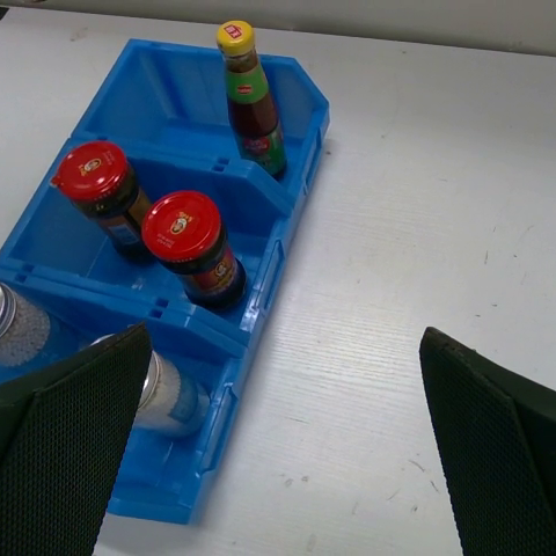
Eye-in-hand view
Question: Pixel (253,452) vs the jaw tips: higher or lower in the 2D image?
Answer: lower

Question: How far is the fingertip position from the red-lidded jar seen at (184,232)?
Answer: 24.6 centimetres

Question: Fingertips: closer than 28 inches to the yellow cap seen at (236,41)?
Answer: yep

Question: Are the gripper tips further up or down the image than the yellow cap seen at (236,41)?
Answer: down

